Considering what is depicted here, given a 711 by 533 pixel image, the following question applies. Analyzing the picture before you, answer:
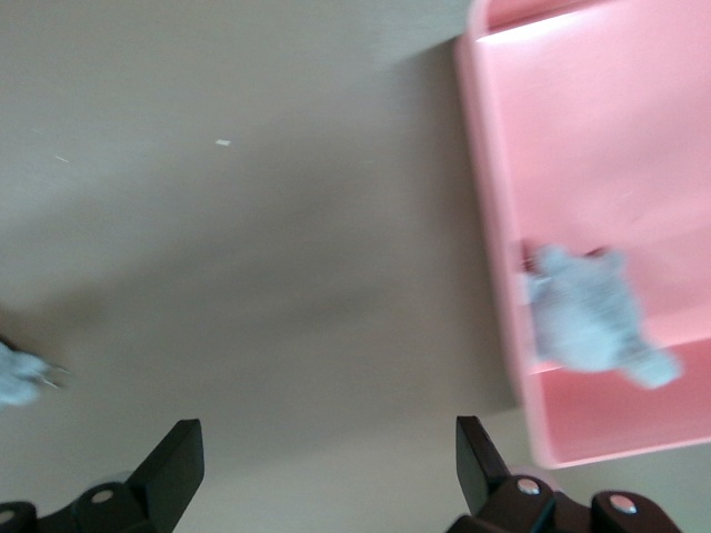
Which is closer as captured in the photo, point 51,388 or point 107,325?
point 107,325

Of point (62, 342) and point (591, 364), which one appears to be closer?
point (591, 364)

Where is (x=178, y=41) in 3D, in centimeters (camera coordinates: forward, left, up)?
(30.6, 12.9, 16.3)

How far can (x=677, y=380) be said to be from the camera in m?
0.357

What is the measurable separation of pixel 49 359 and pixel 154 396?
0.104 meters

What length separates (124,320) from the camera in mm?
391

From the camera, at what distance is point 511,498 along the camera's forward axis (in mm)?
100

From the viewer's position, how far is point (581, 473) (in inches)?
17.48

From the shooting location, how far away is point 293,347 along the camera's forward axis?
1.303 feet

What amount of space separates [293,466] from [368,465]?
78 millimetres

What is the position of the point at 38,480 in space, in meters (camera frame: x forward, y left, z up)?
(0.464, 0.348, -0.231)

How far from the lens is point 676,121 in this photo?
0.318m

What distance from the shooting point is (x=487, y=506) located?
9.8 centimetres

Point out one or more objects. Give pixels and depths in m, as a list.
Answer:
- pink bin (600, 143): 0.325 m

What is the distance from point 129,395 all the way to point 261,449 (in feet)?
0.465

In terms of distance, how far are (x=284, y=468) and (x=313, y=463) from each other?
0.103 feet

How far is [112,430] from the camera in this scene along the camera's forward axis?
0.438 metres

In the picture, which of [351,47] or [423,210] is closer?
[351,47]
